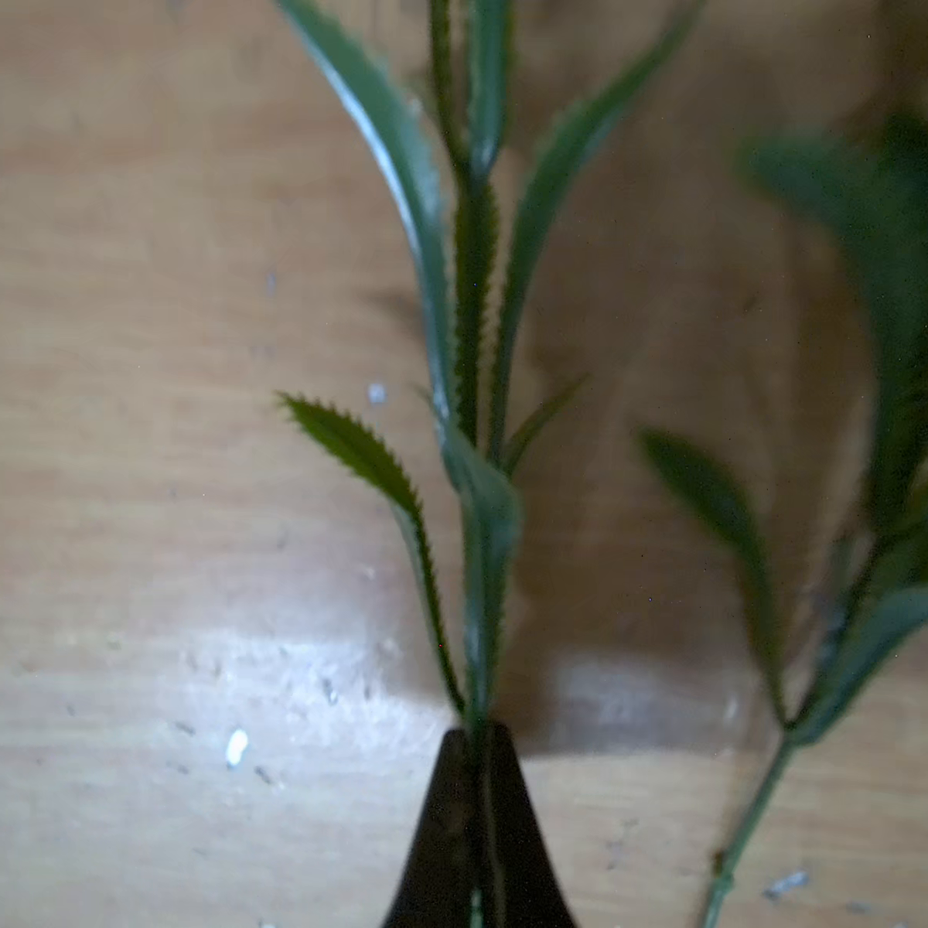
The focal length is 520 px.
left shift needed to align gripper with the green stem at pixel x=725, y=861? -> Nope
In the wrist image, what vertical offset does the green stem at pixel x=725, y=861 have from the end effector's pointing axis? -> Down: 0.8 inches
From this vantage point, how far off is the green stem at pixel x=725, y=861? -> 3.9 inches
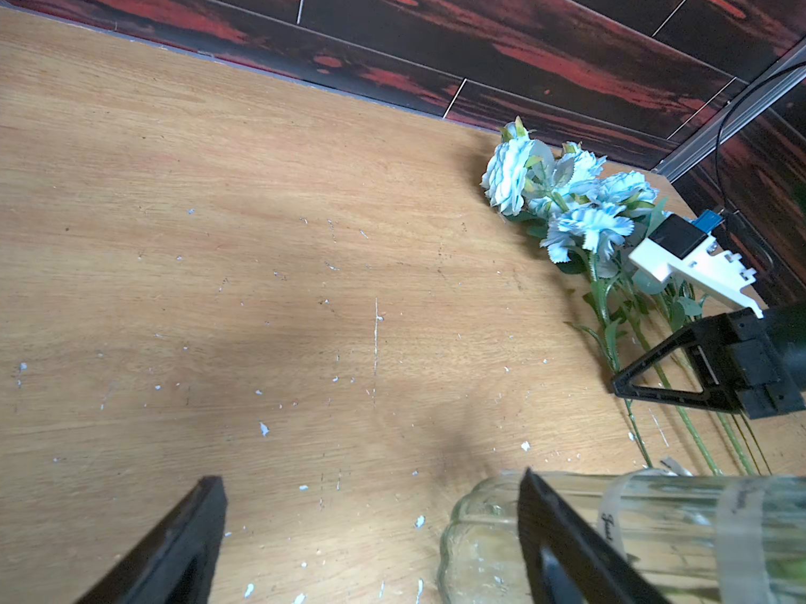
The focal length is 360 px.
left shift needed to align gripper with the green stem at pixel x=735, y=452? -> Nope
From this vantage point, how far off is the green stem at pixel x=735, y=452? -> 13.6 inches
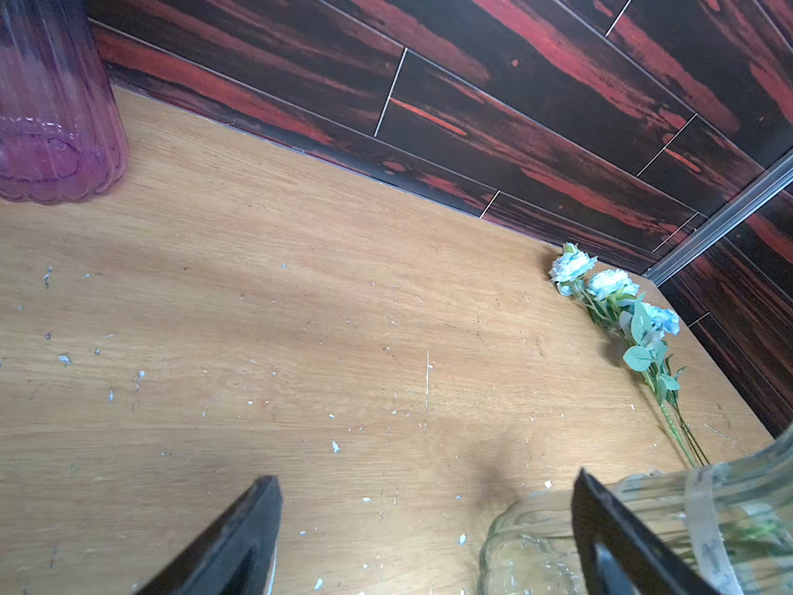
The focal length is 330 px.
left shift needed to align gripper with the purple vase? -> Yep
From this vantage point, how far off is the purple vase? -> 8.6 inches
